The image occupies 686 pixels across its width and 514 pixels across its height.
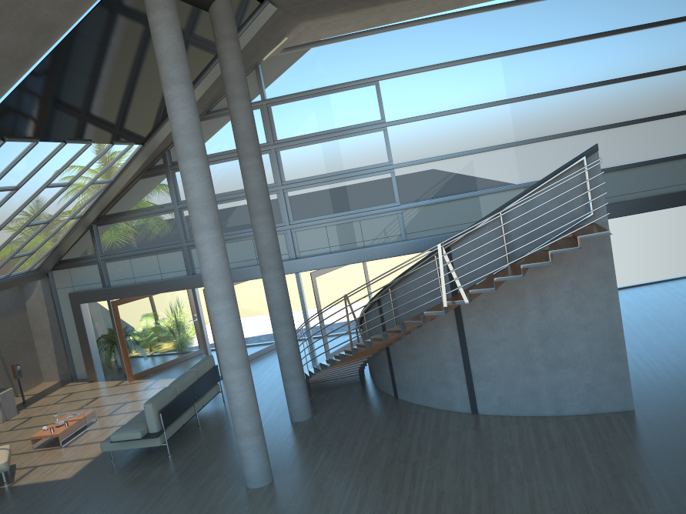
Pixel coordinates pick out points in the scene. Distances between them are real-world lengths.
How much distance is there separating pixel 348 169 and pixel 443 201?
2127mm

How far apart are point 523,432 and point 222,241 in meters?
4.76

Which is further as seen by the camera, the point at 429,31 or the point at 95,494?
the point at 429,31

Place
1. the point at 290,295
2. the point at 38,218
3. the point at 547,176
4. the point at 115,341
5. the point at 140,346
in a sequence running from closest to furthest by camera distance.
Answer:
the point at 547,176
the point at 38,218
the point at 140,346
the point at 115,341
the point at 290,295

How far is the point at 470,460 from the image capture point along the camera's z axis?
868 centimetres

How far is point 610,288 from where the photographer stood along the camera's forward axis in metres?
9.11

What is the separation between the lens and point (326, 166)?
14679mm

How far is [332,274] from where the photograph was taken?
1518 cm

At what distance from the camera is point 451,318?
33.2 feet

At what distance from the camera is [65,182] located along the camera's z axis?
1287 cm

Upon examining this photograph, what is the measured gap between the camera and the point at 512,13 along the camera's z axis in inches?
552

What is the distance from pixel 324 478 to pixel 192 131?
4.78 m

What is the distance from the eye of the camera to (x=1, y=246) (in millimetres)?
13469

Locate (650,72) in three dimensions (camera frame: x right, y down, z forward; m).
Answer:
(6.31, -3.78, 14.02)

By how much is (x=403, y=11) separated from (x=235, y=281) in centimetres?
695

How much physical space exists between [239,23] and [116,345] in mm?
9433

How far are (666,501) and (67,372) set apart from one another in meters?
14.8

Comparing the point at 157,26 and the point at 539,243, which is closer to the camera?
the point at 157,26

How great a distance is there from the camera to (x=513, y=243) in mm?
9389

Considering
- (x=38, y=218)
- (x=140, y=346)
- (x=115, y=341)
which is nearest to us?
(x=38, y=218)

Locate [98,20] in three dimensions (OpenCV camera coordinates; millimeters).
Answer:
(-3145, -3041, 8757)

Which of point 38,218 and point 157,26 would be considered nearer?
point 157,26

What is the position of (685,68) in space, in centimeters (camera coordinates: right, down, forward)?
(701, -387, 1400)
